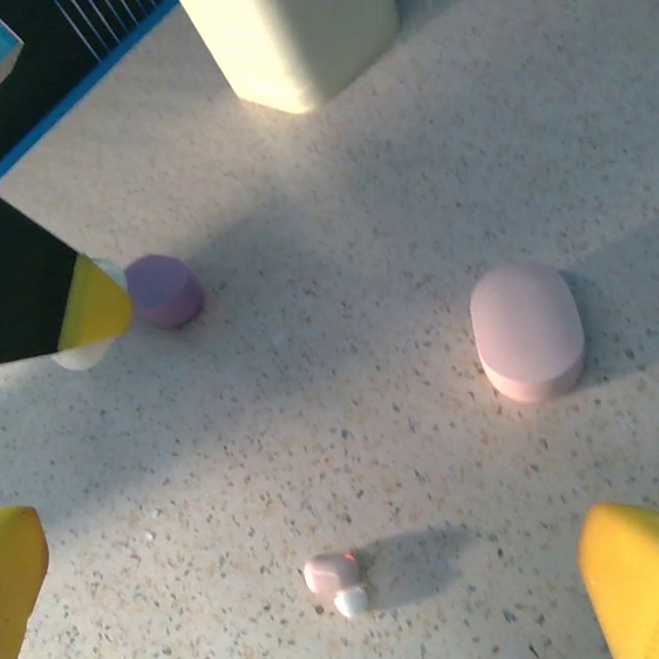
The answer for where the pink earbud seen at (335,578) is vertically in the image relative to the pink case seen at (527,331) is down.
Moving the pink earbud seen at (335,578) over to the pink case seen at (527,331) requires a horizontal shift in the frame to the right.
